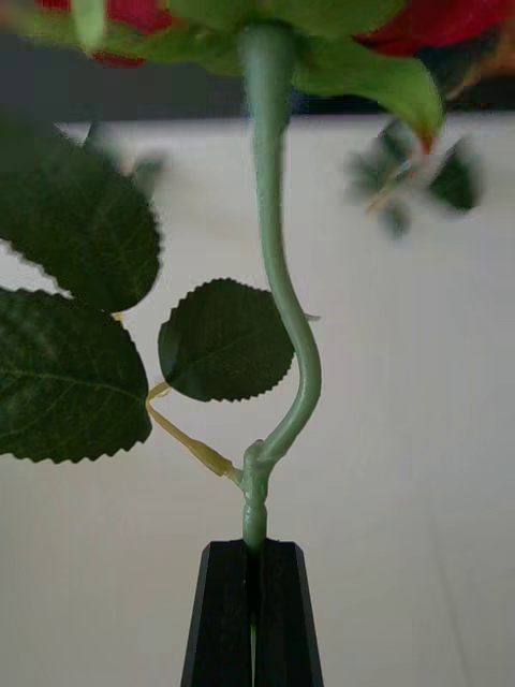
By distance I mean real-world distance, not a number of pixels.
- range pixel (102, 581) to pixel (336, 629): 8.5 in
- nearest to cam (pixel (330, 421)|pixel (102, 581)): Pixel (102, 581)
- d(pixel (148, 546), pixel (294, 505)): 5.4 in
